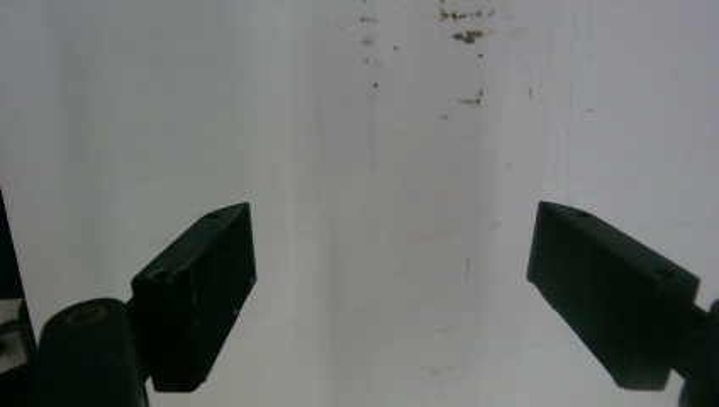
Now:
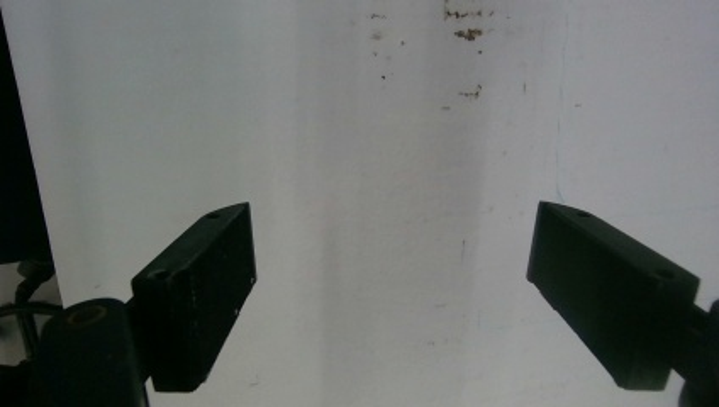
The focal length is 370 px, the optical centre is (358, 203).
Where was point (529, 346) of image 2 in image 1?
[542, 373]
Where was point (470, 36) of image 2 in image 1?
[469, 39]
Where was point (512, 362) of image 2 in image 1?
[524, 389]
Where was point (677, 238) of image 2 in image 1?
[704, 252]
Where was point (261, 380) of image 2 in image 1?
out of view
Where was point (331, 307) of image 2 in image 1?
[324, 334]
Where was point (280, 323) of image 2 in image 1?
[269, 351]
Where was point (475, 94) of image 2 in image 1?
[476, 101]
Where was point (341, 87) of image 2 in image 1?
[330, 96]
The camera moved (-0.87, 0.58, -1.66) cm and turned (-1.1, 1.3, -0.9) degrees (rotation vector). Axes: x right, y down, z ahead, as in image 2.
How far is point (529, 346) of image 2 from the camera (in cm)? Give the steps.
Same point in image 1: (542, 373)
Lens distortion: small
Without the rotation = (542, 373) rotated by (1.1, -1.3, 0.9) degrees = (528, 365)
Disparity in y = 365 - 346 = 19 px
Pixels from centre = 365 - 203 = 162 px
Depth = (focal length * move down - pixels from centre * move ahead) / disparity = (370 * 0.58 - 162 * (-1.66)) / 19 = (214.6 - (-268.92)) / 19 = 483.52 / 19 = 25.4 cm
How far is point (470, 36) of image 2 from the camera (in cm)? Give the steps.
Same point in image 1: (469, 39)
Lens distortion: small
Without the rotation = (469, 39) rotated by (1.1, -1.3, 0.9) degrees = (463, 33)
Disparity in x = 463 - 470 = -7 px, too small to triangulate
Estimated depth ≈ 21.1 cm
